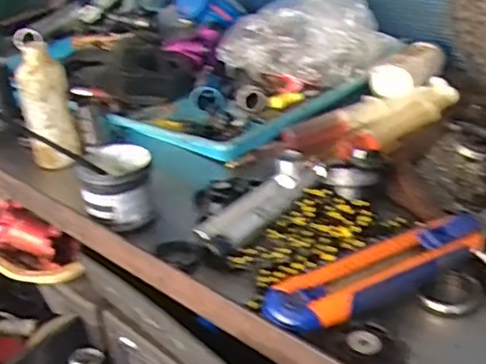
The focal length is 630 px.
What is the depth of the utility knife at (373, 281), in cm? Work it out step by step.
Edges: (261, 316), (481, 225)
True size across the line of sight ≈ 13.9 cm
Size in the image = √((481 - 261)² + (316 - 225)²) = 238 px
Depth = focal length · true size / size in the image = 630 · 13.9 / 238 = 36.8 cm
